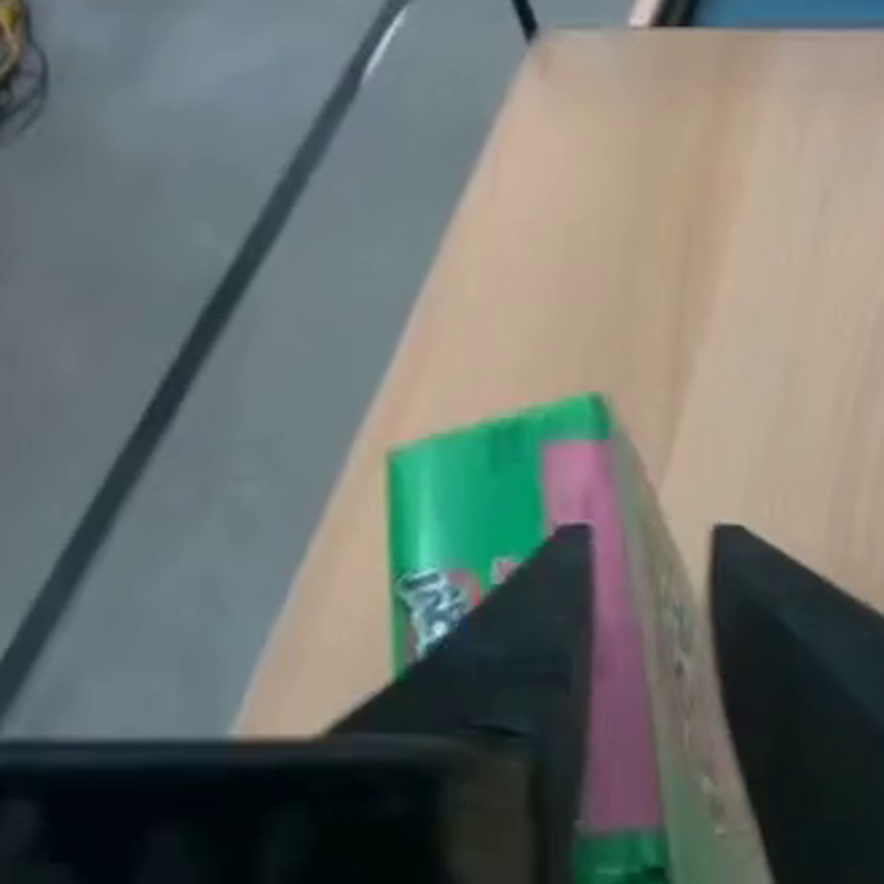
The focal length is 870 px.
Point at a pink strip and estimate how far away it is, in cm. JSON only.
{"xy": [622, 778], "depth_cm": 10.0}
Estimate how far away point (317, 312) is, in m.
1.650
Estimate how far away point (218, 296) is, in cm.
173.8
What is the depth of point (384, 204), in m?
1.733
